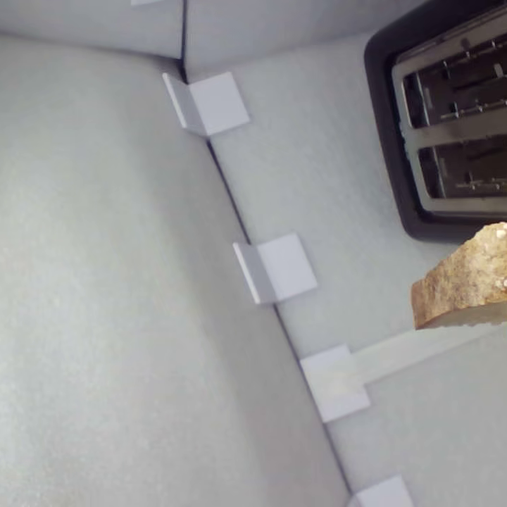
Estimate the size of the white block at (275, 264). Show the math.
Real size ~ 7.4 cm
Edge pixels: (266, 242), (288, 298)
Size in pixels = sqrt((288 - 266)**2 + (298 - 242)**2) = 60 px
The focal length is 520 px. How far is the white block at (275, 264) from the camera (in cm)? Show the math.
Distance = focal length * real size / size in pixels = 520 * 7.4 / 60 = 64.1 cm
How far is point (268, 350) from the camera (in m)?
0.57
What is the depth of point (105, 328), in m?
0.44
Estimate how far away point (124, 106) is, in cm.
58.4
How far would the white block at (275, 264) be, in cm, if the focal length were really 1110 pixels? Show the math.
Distance = focal length * real size / size in pixels = 1110 * 7.4 / 60 = 136.9 cm
